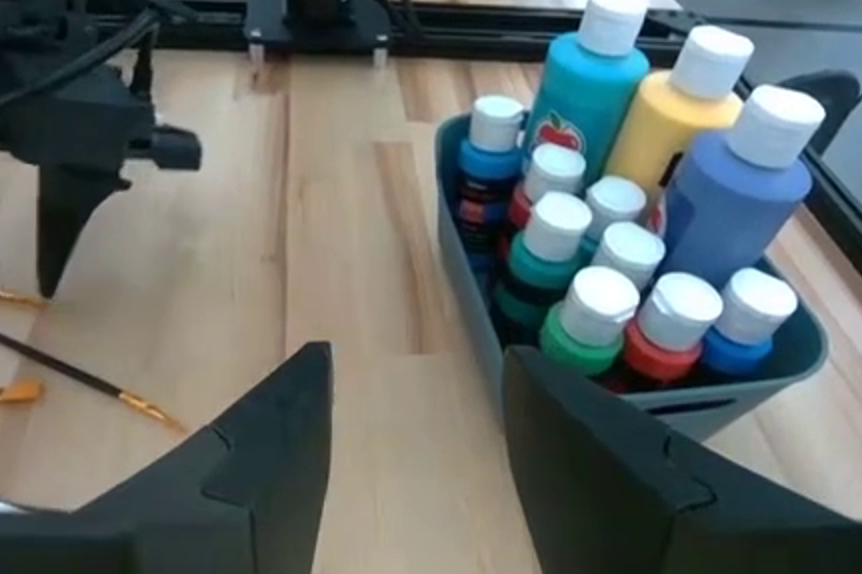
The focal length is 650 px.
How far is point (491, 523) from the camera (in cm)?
30.1
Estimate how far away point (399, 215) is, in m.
0.439
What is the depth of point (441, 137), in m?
0.368
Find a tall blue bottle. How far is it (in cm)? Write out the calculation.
Pixel: (597, 67)
Opposite edges: (546, 59), (631, 99)
Apparent size = √((631 − 546)² + (99 − 59)²) = 94 px
Physical size ≈ 4.6 cm
Depth = focal length × physical size ÷ apparent size = 650 × 4.6 ÷ 94 = 31.8 cm
